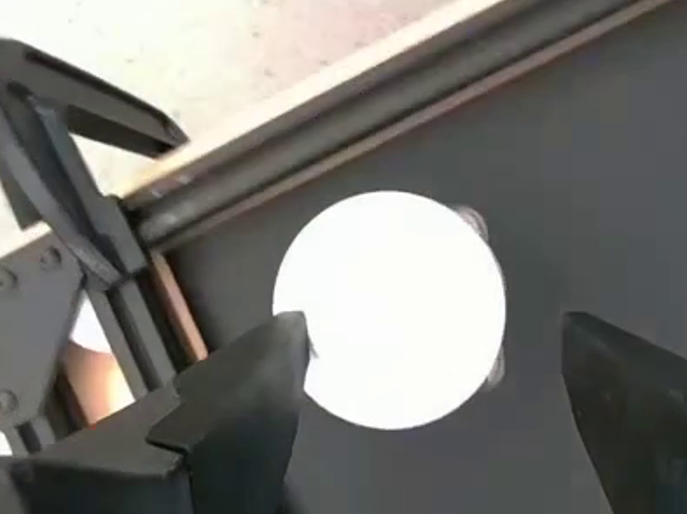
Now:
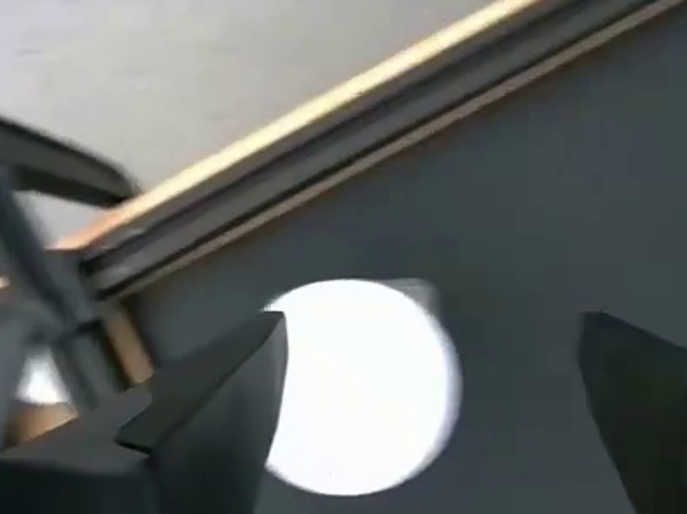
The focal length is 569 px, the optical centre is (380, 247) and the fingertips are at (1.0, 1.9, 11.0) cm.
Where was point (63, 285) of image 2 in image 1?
[110, 233]
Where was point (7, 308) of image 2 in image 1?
[59, 252]
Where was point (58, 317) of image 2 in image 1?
[105, 265]
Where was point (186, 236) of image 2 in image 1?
[231, 189]
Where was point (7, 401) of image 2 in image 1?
[57, 346]
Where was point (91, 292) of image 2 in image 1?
[137, 242]
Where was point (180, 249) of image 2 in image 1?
[227, 201]
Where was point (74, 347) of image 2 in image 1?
[120, 295]
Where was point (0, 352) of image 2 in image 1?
[51, 296]
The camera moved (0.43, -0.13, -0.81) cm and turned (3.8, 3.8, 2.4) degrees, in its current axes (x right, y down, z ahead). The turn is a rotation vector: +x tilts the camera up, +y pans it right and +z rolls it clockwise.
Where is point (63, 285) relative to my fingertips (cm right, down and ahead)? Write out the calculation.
Same point in image 1: (110, 233)
Lens distortion: small
Corrected for the turn = (110, 233) rotated by (-3.8, -3.8, -2.4) degrees = (62, 283)
Disparity in y = 283 - 285 = -2 px, too small to triangulate
Estimated depth ≈ 20.6 cm
Right of the camera = (x - centre x) · depth / focal length = (63 - 380) · 20.6 / 569 = -11.5 cm
Down from the camera = (y - centre y) · depth / focal length = (285 - 247) · 20.6 / 569 = 1.4 cm
Offset = (right, down, depth) - fingertips = (-11.5, 1.4, 20.6) - (1.0, 1.9, 11.0) = (-12.5, -0.5, 9.6) cm
Would the fingertips close on that exact spot? no
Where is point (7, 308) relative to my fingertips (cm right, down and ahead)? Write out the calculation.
Same point in image 1: (59, 252)
Lens distortion: small
Corrected for the turn = (59, 252) rotated by (-3.8, -3.8, -2.4) degrees = (7, 306)
Disparity in y = 306 - 308 = -2 px, too small to triangulate
Estimated depth ≈ 20.5 cm
Right of the camera ≈ -13.6 cm
Down from the camera ≈ 2.2 cm
Offset = (right, down, depth) - fingertips = (-13.6, 2.2, 20.5) - (1.0, 1.9, 11.0) = (-14.6, 0.3, 9.5) cm
Would the fingertips close on that exact spot? no
